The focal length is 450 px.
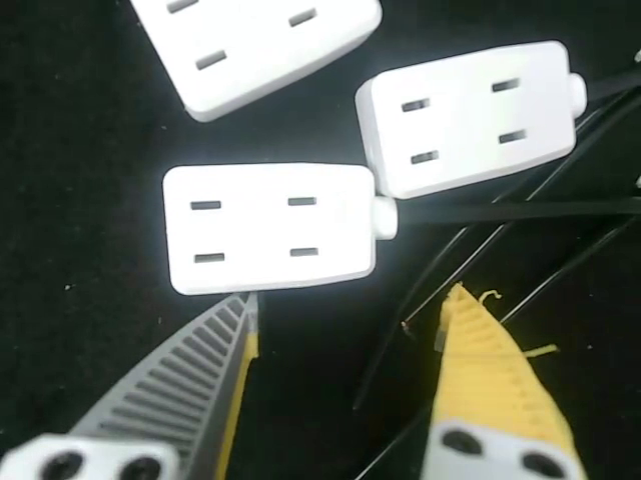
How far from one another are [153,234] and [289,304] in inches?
1.67

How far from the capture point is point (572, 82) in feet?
0.368

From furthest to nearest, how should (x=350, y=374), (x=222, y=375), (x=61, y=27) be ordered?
1. (x=350, y=374)
2. (x=61, y=27)
3. (x=222, y=375)

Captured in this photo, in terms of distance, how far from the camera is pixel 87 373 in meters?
0.128

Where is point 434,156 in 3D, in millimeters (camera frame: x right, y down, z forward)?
(30, -19, 109)

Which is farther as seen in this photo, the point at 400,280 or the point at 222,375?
the point at 400,280

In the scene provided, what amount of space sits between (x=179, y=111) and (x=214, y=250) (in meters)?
0.041

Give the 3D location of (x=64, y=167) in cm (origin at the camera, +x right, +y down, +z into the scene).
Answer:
(-6.4, -1.8, 12.0)

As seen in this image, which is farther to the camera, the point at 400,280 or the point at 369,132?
the point at 400,280

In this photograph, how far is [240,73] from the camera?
9.9 centimetres

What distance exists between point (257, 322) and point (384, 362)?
0.143ft

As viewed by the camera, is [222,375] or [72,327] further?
[72,327]

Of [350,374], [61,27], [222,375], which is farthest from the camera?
[350,374]

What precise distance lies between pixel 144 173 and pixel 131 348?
0.161 feet

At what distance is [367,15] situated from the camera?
4.04 inches

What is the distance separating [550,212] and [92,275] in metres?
0.128

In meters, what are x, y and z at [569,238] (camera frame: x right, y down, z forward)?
(0.077, 0.001, 0.136)

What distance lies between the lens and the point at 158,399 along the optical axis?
0.283 feet

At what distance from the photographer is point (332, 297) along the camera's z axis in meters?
0.131

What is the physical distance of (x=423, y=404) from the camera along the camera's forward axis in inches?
5.47

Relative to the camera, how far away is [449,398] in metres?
0.087

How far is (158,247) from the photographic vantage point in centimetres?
12.5

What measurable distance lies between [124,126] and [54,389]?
76 mm
